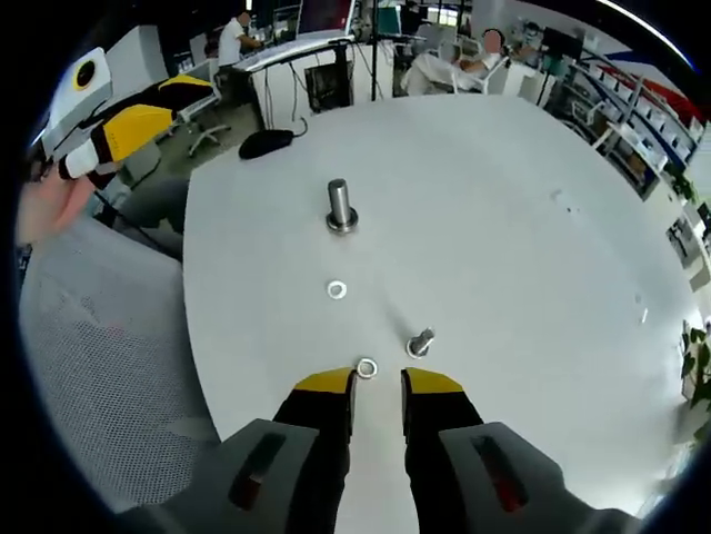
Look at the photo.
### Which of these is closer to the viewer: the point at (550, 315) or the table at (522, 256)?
point at (550, 315)

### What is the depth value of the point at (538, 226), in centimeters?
28.2

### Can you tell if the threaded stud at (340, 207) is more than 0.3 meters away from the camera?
no

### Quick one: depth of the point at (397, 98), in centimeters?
51.1

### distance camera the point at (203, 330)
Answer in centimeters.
21.1

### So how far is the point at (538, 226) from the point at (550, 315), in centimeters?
13.9

